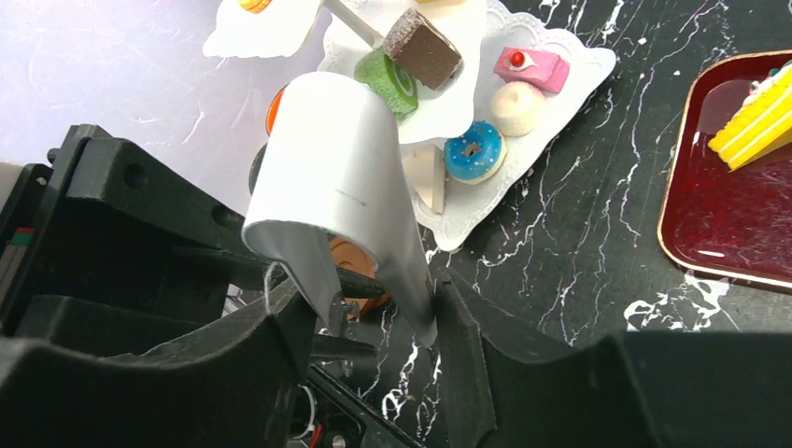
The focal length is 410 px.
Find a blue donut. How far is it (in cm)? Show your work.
Pixel: (473, 151)
Endpoints: (448, 172), (500, 136)
Apparent size = sqrt((500 - 448)**2 + (172 - 136)**2) = 63 px
Real size ~ 6.5 cm
Depth = focal length * real size / apparent size = 410 * 6.5 / 63 = 42.3 cm
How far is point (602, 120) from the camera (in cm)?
37.8
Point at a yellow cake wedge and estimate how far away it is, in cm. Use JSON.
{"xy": [757, 131], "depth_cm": 28.3}
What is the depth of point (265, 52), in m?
0.267
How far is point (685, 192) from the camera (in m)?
0.320
